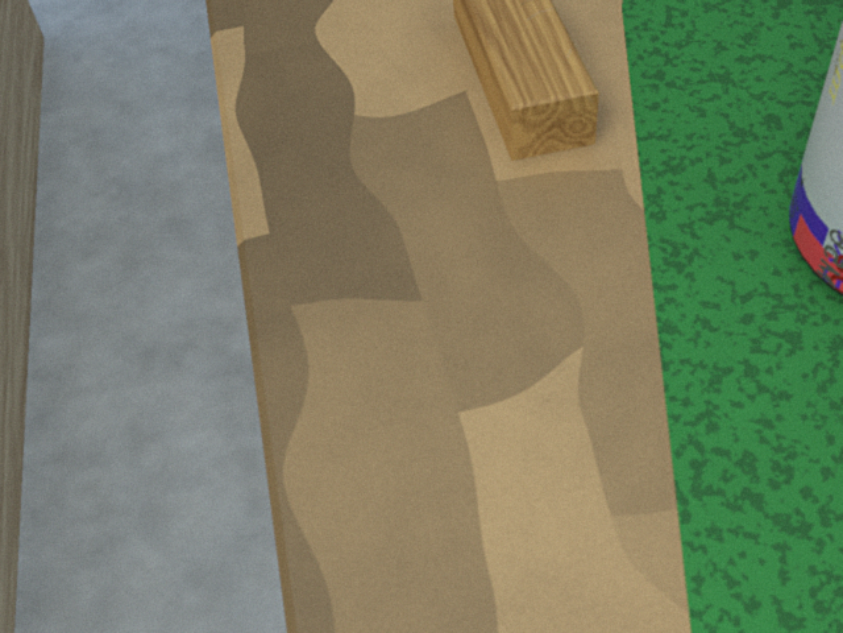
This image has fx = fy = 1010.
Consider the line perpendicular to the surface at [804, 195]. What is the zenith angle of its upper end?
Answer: About 90 degrees
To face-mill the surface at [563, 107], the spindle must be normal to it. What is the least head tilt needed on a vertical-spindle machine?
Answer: About 89 degrees
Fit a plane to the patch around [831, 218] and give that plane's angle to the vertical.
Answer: About 0 degrees
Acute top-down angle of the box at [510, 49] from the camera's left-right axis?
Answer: About 78 degrees
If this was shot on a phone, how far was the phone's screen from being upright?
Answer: About 51 degrees
